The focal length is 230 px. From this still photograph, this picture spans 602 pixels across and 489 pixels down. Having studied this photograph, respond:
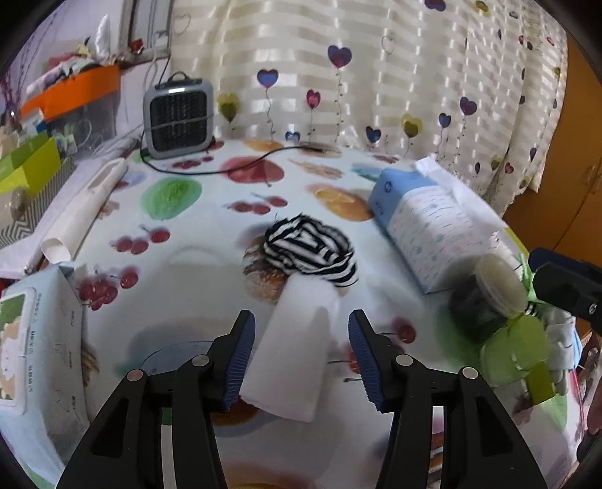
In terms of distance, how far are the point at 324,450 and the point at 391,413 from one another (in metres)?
0.052

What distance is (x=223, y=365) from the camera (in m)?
0.075

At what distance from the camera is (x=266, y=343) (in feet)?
0.442

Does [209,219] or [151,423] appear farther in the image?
[209,219]

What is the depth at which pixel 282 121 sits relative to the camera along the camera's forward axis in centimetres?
47.3

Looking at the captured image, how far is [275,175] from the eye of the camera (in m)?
0.313

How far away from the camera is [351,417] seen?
0.122m

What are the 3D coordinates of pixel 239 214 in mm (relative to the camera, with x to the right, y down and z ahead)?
(-66, -44, 243)

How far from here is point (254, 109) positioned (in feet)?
1.439

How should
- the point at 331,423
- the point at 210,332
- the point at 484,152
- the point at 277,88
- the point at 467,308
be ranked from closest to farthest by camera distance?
1. the point at 331,423
2. the point at 210,332
3. the point at 467,308
4. the point at 277,88
5. the point at 484,152

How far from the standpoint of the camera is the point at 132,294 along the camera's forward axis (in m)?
0.155

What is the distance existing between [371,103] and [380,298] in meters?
0.531

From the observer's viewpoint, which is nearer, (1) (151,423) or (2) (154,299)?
(1) (151,423)

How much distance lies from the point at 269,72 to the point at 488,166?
868 millimetres

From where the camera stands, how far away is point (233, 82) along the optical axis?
1.270 feet

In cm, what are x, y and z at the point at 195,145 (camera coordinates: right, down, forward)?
(-17.5, -18.5, 32.9)

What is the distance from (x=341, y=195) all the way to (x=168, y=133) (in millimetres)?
290

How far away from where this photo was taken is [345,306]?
0.182m

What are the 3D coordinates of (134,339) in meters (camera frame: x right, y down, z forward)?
(-0.123, 0.062, 0.131)

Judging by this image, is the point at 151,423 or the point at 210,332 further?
the point at 210,332

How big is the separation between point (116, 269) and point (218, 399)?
7.18 inches

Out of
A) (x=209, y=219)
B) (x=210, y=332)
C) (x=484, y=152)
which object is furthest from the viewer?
(x=484, y=152)

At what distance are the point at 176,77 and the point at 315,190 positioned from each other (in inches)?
12.92
